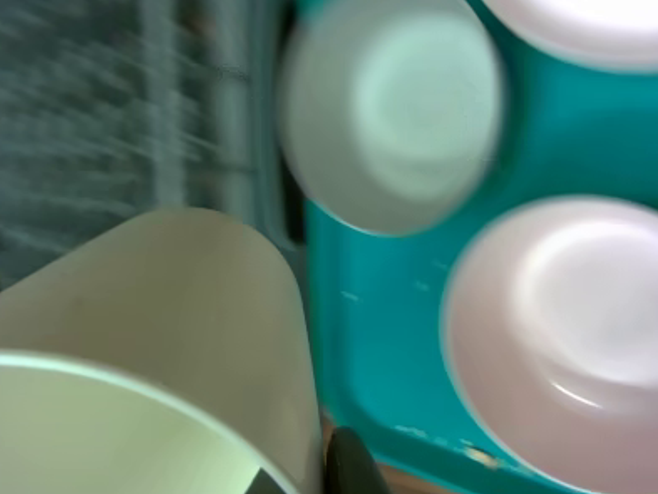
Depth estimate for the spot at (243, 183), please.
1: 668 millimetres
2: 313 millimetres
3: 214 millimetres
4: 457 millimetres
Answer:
2
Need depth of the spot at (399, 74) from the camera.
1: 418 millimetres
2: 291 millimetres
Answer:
2
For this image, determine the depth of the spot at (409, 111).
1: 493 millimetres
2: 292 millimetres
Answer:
2
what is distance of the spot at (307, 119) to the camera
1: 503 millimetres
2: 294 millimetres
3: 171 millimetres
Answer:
2
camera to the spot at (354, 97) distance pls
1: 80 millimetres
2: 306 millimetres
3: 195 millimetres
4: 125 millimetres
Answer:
2
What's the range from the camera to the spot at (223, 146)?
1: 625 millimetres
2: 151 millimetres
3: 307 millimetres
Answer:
3
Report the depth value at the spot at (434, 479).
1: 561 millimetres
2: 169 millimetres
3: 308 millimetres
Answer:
3
